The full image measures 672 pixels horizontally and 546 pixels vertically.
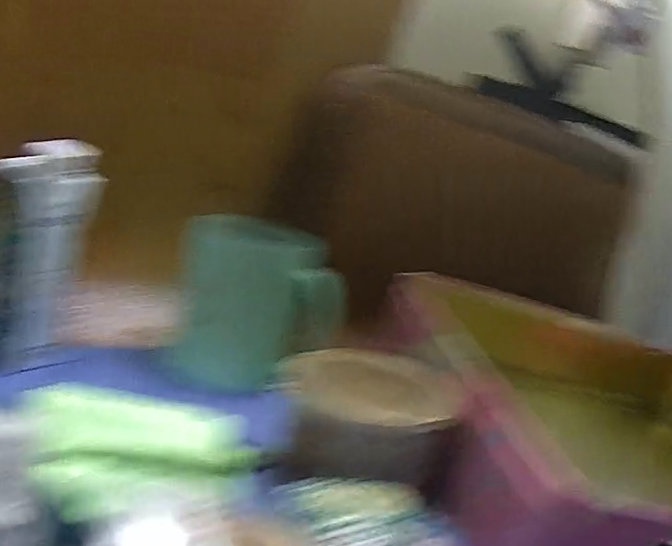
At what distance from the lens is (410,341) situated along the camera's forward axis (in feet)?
1.417

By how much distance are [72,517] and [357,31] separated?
40.2cm

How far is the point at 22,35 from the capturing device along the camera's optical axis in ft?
1.336

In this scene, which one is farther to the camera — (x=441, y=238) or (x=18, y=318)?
(x=441, y=238)

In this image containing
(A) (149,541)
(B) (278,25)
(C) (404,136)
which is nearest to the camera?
(A) (149,541)

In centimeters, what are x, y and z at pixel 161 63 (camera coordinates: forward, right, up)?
(45.3, -12.3, 14.9)

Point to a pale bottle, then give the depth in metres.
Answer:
(47, 251), 0.366 metres

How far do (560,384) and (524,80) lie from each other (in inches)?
10.55

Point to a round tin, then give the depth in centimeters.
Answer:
(367, 424), 30.0 centimeters

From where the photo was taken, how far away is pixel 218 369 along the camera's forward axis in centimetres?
41.9

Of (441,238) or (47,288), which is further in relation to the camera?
(441,238)

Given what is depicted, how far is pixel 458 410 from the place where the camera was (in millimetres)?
330

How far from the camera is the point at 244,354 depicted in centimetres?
42.1

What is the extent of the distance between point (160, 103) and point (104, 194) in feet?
0.242

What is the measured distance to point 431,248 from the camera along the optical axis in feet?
1.805

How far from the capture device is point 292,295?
1.395 ft

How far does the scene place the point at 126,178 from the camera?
0.472m

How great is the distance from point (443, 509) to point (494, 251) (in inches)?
11.97

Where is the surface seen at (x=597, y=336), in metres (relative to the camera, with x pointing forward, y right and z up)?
(0.552, 0.222, -0.049)
